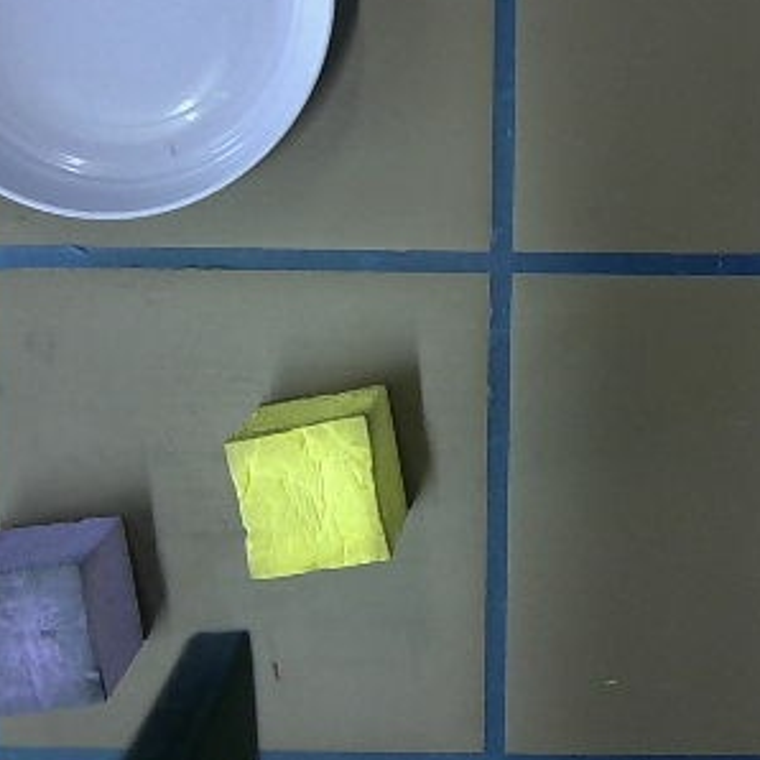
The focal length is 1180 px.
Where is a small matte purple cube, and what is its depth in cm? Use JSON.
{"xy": [44, 603], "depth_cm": 49.0}
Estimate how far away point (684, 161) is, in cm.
52.7
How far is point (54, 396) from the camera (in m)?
0.540
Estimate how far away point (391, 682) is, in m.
0.552
